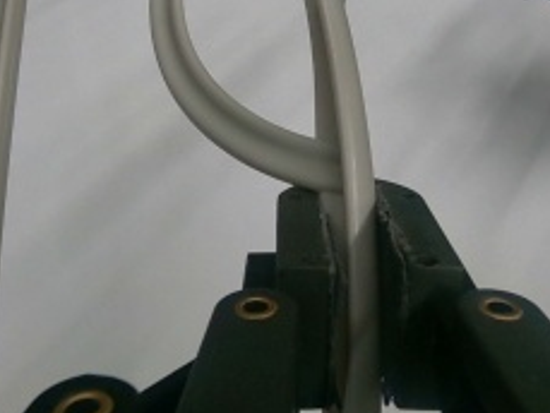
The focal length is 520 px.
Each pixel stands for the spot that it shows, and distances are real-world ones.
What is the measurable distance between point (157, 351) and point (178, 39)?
0.18 metres

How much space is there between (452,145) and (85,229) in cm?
25.2

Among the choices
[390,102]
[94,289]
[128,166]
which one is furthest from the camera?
[390,102]

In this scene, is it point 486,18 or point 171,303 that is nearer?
point 171,303

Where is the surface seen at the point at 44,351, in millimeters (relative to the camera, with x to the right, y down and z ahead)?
(-112, 71, 260)

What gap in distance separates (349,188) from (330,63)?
0.03 meters

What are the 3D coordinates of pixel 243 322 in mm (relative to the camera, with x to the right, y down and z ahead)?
(-4, 16, 70)

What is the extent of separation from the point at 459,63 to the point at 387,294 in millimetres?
381

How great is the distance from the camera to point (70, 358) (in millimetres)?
260

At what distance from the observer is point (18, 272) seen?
279 millimetres

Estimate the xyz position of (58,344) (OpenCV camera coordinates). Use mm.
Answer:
(-106, 68, 263)

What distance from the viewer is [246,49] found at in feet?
1.27

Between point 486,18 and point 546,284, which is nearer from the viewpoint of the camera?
point 546,284

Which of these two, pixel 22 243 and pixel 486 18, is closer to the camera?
pixel 22 243

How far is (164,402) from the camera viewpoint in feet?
0.22

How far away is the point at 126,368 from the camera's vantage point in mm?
262

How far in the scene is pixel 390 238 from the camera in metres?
0.09

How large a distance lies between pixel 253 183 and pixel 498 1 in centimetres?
32.0

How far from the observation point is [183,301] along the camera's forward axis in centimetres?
28.3

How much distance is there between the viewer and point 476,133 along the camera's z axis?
37.9 cm

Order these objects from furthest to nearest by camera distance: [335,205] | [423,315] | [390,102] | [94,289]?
[390,102]
[94,289]
[335,205]
[423,315]

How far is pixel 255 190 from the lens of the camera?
1.069 ft

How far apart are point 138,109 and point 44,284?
0.13 metres
